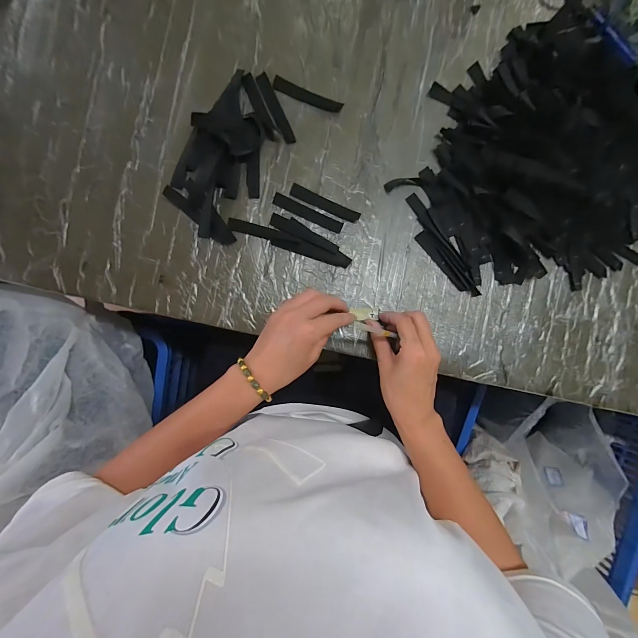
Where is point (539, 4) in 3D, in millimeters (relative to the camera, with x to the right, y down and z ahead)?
(290, -413, 399)

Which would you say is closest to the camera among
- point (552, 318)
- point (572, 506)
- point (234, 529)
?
point (234, 529)

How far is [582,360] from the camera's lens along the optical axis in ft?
1.30

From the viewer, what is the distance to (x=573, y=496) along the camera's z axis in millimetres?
548

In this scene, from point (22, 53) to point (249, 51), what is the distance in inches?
10.58

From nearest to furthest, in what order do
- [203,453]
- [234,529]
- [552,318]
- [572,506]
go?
[234,529] < [203,453] < [552,318] < [572,506]

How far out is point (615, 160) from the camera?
1.248 feet

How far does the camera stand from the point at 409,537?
19.4 centimetres

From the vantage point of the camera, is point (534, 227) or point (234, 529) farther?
point (534, 227)

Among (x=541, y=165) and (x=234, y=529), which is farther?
(x=541, y=165)

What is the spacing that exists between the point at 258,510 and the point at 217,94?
0.45 meters

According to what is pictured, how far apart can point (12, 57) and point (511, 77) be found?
60.2 cm

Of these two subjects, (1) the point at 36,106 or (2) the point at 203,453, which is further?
(1) the point at 36,106

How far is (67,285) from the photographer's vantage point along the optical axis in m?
0.36

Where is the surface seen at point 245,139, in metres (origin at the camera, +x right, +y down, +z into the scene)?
(-0.090, -0.222, 0.376)

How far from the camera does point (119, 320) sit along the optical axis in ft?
1.74

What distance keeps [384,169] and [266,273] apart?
201 mm

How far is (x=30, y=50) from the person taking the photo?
0.36m

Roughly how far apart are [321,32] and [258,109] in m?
0.13

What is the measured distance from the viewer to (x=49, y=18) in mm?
367

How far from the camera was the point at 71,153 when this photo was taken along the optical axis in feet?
1.19

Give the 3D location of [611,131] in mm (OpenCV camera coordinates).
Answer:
(359, -230, 373)

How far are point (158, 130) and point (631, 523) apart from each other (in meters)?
1.05
